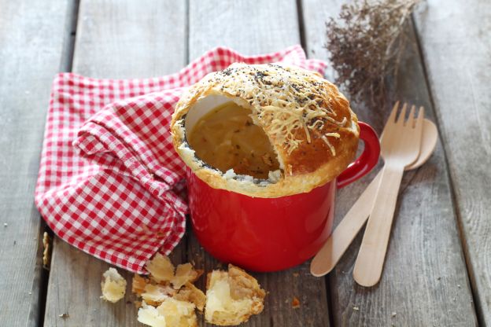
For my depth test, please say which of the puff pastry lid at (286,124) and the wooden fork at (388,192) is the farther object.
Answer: I think the wooden fork.
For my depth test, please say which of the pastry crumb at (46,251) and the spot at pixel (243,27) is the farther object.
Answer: I think the spot at pixel (243,27).
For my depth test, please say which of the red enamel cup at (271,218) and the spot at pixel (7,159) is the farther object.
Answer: I think the spot at pixel (7,159).
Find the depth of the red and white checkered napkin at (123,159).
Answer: 23.8 in.
